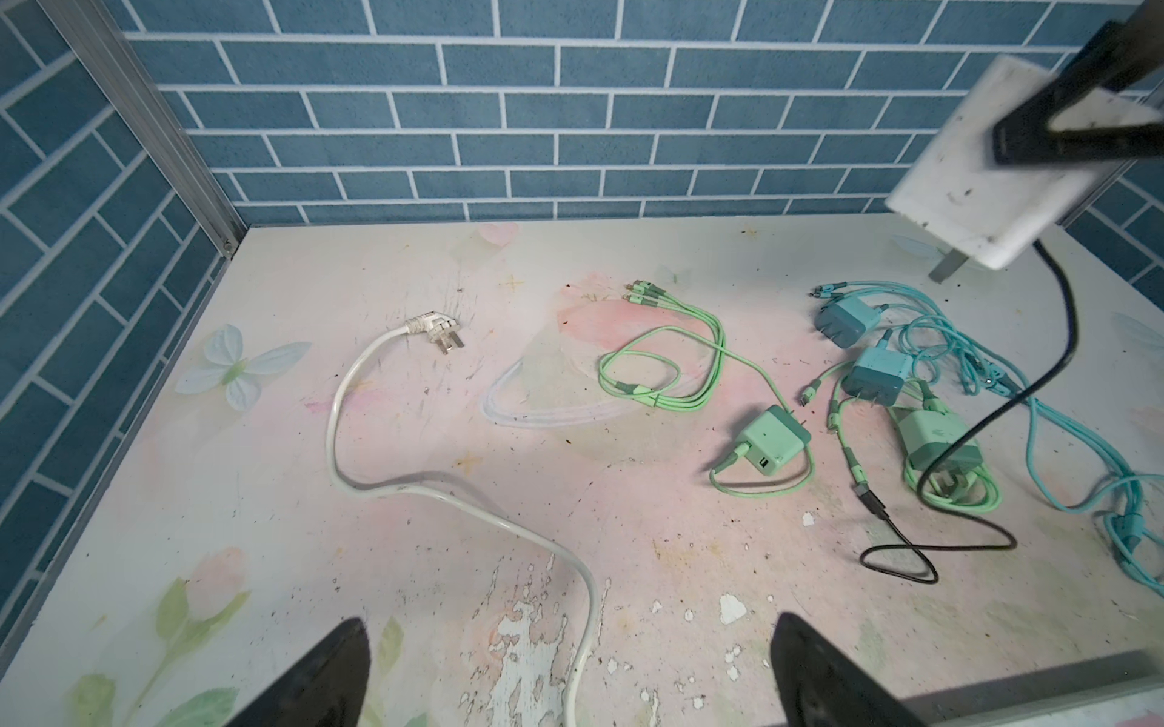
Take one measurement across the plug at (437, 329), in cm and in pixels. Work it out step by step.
Real size ≈ 5.3 cm
Edge pixels: (416, 317), (463, 345)
Size in the image = sqrt((463 - 416)^2 + (345 - 317)^2) = 55 px
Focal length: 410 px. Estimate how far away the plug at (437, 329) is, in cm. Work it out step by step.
Distance = focal length * real size / size in the image = 410 * 5.3 / 55 = 39.5 cm
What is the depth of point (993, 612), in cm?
30.0
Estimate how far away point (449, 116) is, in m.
0.48
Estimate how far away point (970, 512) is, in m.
0.33
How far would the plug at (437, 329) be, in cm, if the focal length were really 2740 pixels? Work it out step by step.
Distance = focal length * real size / size in the image = 2740 * 5.3 / 55 = 264.0 cm
